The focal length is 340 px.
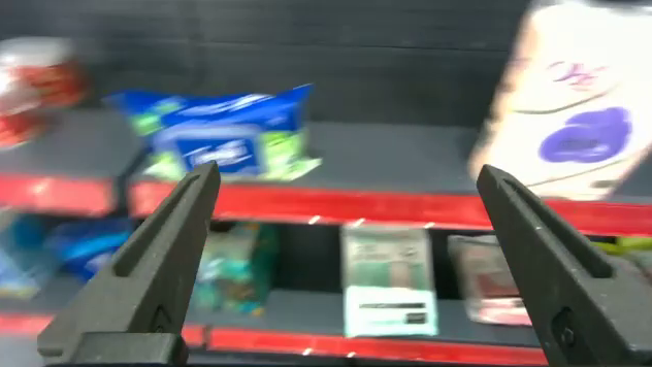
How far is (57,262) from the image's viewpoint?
722mm

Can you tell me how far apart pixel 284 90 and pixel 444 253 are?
20.76 inches

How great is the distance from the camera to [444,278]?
0.76m

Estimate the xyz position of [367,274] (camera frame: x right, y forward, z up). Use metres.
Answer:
(0.083, 0.672, -0.181)

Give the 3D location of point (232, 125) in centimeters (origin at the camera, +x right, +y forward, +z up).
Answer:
(-9.2, 34.0, 5.7)

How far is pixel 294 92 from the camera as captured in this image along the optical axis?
0.35 meters

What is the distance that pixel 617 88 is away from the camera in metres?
0.28

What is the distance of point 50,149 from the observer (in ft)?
1.41

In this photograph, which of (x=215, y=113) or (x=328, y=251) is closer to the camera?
(x=215, y=113)

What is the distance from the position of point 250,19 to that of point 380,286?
52.7 cm

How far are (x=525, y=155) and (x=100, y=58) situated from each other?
68.2 centimetres

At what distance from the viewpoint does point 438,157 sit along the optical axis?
1.434 feet

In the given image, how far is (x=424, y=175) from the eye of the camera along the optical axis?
0.41m

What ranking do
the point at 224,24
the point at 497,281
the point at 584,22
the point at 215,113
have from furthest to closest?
the point at 497,281 > the point at 224,24 > the point at 215,113 > the point at 584,22

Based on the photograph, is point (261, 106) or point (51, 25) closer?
point (261, 106)

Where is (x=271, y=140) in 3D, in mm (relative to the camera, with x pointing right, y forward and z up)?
(-55, 355, 44)

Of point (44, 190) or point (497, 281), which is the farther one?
point (497, 281)

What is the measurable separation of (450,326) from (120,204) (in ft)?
2.03

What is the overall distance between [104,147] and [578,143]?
1.750ft

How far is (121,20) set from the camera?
0.56 meters

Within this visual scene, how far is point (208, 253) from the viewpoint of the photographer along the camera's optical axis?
0.56 metres

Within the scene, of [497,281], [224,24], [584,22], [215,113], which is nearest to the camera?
[584,22]

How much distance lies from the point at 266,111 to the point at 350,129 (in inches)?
6.63
